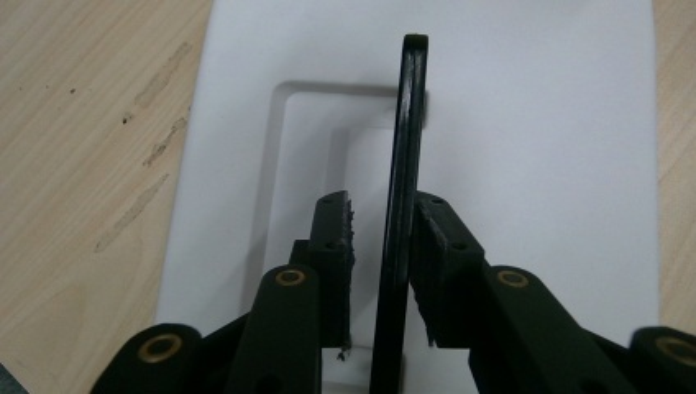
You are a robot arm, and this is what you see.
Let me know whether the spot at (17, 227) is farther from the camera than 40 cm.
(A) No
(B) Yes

(A)

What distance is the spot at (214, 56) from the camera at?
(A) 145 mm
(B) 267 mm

(A)

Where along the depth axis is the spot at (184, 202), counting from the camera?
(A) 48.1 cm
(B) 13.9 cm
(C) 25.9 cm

(B)

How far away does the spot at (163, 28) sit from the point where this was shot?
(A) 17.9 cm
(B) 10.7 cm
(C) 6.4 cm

(A)

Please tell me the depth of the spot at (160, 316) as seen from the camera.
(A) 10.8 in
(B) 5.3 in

(B)

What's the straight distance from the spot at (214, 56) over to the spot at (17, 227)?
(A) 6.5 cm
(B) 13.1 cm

(B)

